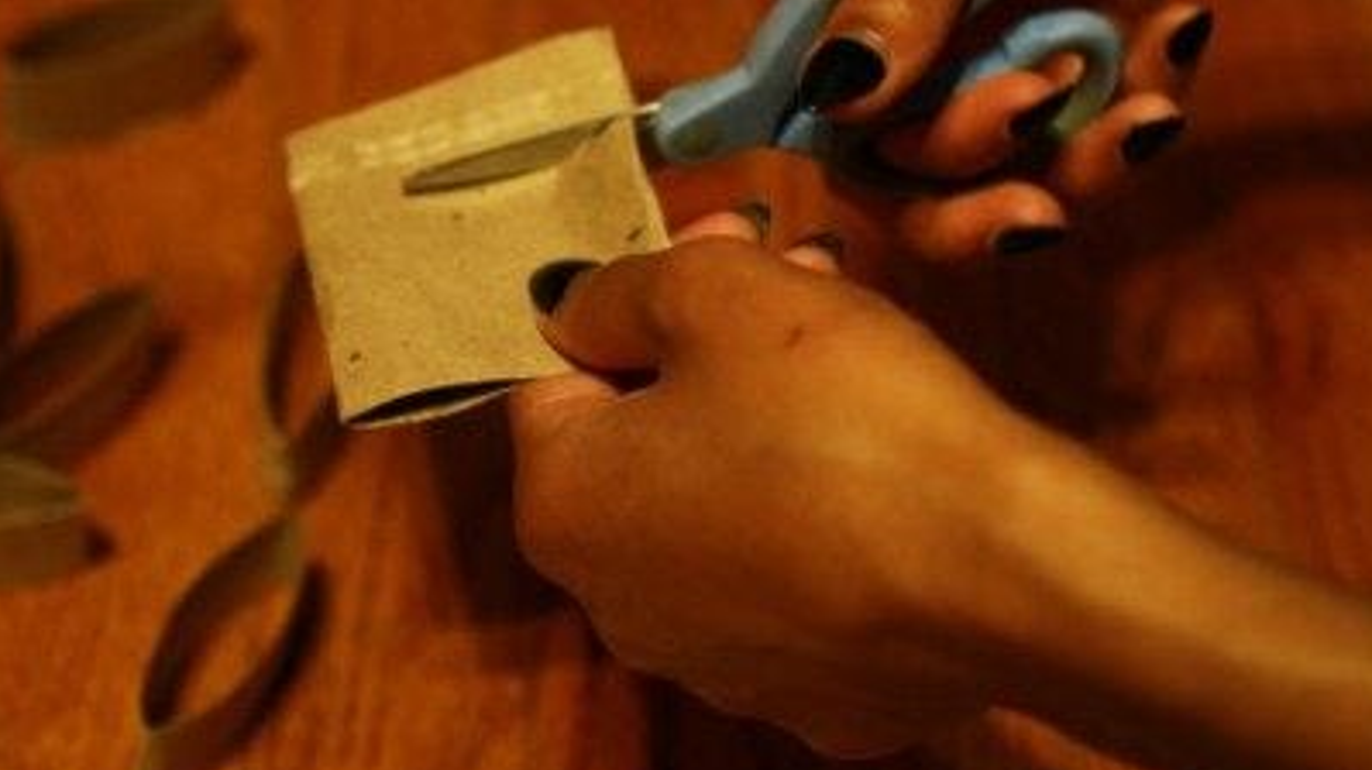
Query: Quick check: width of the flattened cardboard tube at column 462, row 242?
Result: 6.5 cm, roughly.
